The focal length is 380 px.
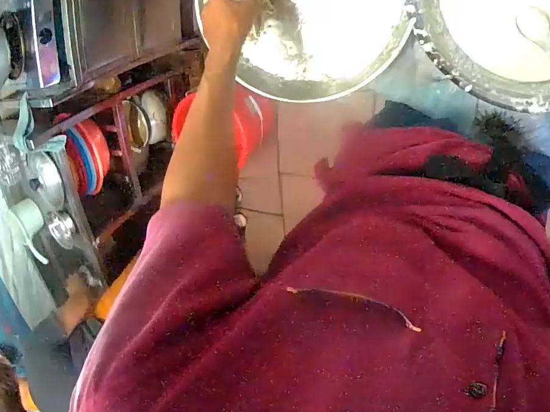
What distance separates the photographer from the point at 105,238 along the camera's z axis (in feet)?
4.166

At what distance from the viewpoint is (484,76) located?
1.531 feet

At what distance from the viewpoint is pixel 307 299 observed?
22.7 centimetres

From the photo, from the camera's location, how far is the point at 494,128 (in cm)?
55.4

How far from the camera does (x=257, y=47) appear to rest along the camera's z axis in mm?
658

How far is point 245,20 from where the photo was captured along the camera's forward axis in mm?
495

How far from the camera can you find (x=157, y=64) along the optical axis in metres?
1.340

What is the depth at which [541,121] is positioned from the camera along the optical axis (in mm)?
527
